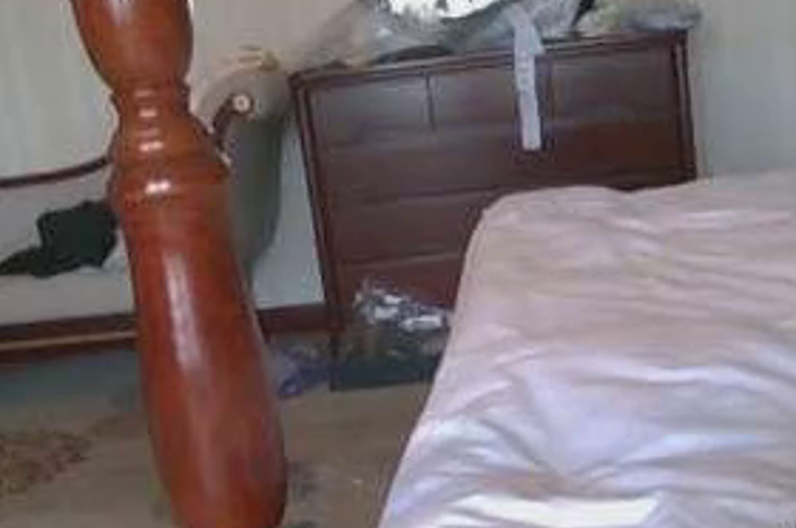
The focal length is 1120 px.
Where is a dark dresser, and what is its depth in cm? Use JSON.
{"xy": [410, 146], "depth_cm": 335.5}
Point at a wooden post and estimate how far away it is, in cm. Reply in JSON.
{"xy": [214, 430], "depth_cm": 82.0}
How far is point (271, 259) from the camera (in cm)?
394.4
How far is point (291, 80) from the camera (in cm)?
333.1
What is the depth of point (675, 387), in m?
0.832
